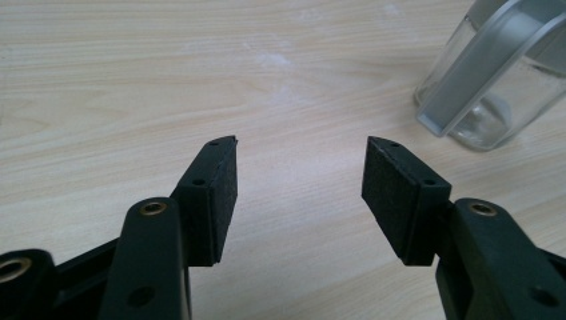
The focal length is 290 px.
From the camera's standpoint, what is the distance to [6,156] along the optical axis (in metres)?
0.15

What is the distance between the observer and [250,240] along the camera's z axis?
14.6cm

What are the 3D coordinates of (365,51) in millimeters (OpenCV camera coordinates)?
(73, -98, 258)

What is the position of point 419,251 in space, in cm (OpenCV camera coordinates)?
(3.9, 2.6, 8.3)

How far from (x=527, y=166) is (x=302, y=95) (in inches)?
6.70

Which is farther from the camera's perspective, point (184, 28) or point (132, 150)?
point (184, 28)

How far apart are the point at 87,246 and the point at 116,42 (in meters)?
0.16

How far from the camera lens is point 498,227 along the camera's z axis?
0.06 m

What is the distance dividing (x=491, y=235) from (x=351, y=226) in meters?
0.10

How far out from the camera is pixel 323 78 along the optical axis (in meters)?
0.23

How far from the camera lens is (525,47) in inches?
5.24

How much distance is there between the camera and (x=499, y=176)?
0.20 metres

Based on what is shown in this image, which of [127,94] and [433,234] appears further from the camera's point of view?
[127,94]

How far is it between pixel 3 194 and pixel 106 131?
55 millimetres

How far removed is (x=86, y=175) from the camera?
0.15m

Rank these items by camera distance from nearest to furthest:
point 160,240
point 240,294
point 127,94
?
point 160,240
point 240,294
point 127,94

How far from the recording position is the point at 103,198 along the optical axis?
0.15 meters

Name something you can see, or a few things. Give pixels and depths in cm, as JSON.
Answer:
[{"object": "pitcher", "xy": [490, 74], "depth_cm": 14.4}]
